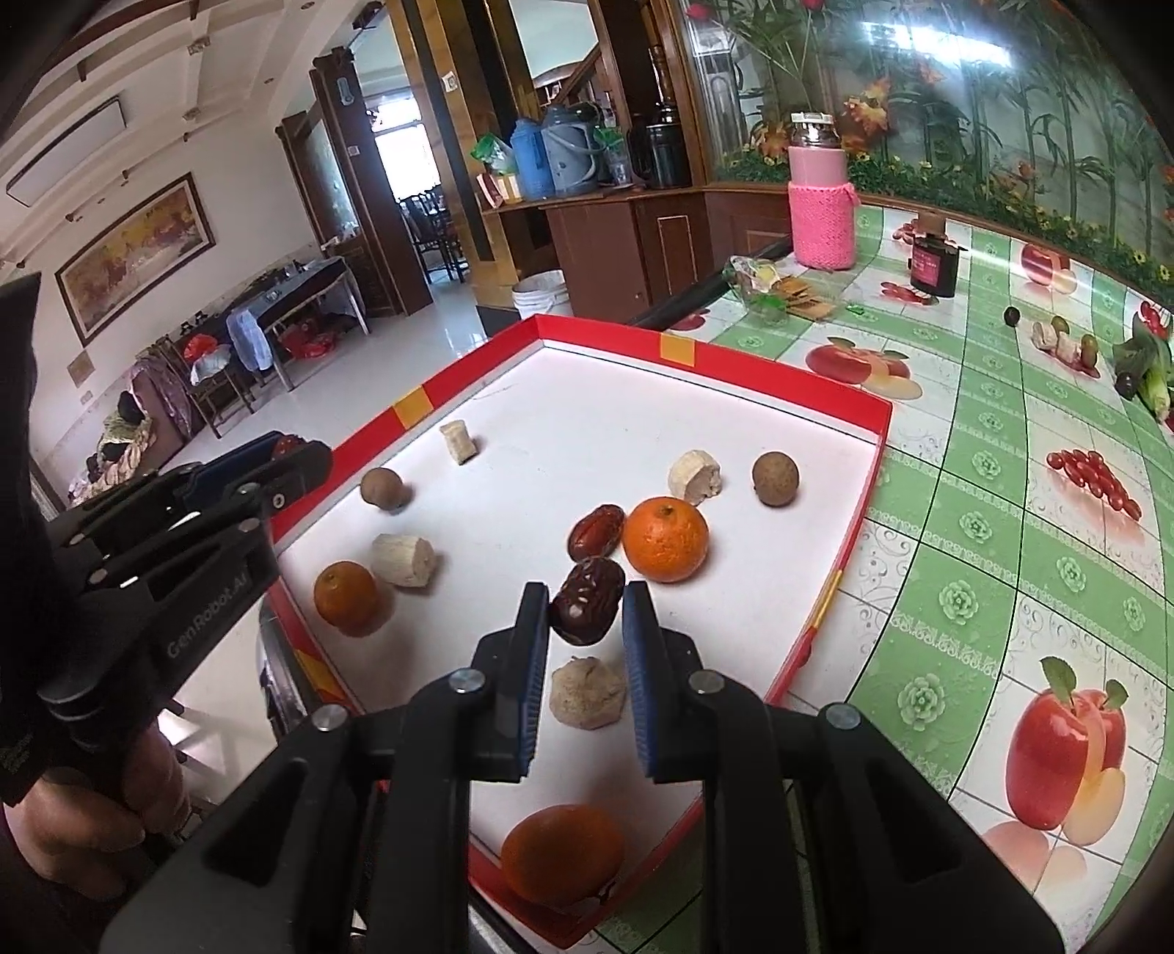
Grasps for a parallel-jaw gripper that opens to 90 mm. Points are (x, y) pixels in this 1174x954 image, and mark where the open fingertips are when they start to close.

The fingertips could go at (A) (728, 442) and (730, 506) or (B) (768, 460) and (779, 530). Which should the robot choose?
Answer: B

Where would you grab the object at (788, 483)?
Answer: [[738, 476], [795, 519]]

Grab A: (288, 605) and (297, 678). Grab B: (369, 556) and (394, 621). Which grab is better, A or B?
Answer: B

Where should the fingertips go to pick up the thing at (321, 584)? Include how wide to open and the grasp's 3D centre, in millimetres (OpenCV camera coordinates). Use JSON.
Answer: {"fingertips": [[366, 550], [392, 636]], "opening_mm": 57, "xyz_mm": [-94, 48, 189]}

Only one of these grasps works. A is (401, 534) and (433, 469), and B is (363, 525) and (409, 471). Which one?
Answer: B

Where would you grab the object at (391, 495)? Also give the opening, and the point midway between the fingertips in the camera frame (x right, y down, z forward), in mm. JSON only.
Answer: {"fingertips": [[366, 529], [406, 467]], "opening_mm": 48, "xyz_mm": [-109, 7, 236]}

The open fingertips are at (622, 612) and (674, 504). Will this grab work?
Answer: Yes

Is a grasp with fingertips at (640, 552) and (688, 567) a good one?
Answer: No

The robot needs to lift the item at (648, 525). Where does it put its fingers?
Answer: [[597, 539], [737, 575]]

